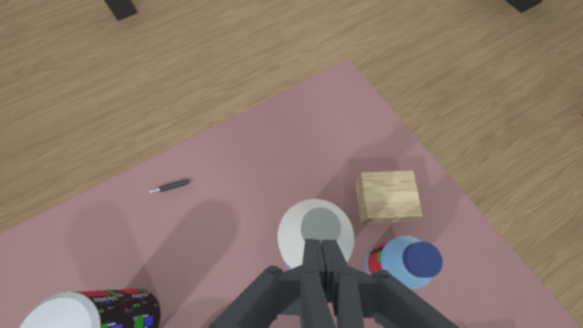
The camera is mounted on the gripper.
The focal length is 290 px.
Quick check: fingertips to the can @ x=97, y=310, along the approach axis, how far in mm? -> 55
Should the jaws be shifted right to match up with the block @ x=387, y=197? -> yep
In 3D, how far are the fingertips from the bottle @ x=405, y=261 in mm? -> 130
